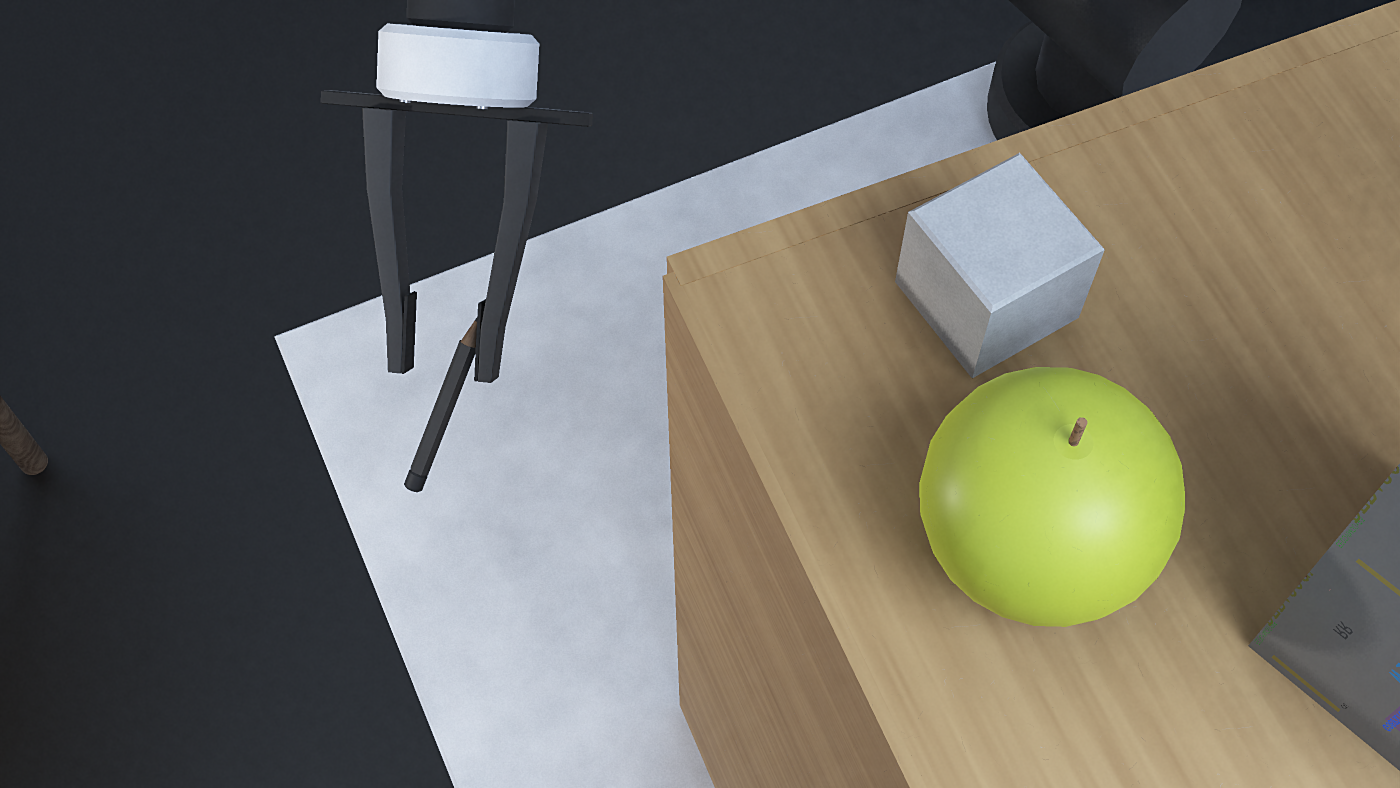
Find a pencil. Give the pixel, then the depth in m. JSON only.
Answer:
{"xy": [442, 411], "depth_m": 0.764}

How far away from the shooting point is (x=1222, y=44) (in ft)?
6.450

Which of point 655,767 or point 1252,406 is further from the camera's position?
point 655,767

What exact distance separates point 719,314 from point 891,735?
132mm

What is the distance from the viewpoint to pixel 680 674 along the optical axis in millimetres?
797

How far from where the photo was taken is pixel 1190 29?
89.8cm

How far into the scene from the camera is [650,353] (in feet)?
3.097

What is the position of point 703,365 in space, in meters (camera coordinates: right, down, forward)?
(0.001, -0.008, 0.481)

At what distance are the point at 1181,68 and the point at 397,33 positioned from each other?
0.457 metres

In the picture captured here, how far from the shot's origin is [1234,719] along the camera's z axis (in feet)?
1.403

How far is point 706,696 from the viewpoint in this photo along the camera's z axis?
2.407 feet

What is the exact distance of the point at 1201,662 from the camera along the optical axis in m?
0.435

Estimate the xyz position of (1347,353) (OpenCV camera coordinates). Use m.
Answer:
(0.185, -0.012, 0.479)

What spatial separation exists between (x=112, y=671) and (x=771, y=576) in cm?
126.9

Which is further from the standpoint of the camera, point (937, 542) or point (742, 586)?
point (742, 586)

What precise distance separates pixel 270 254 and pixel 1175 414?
4.903 feet

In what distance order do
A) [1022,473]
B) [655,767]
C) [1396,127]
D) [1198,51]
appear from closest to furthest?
[1022,473]
[1396,127]
[655,767]
[1198,51]

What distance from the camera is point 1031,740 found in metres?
0.425
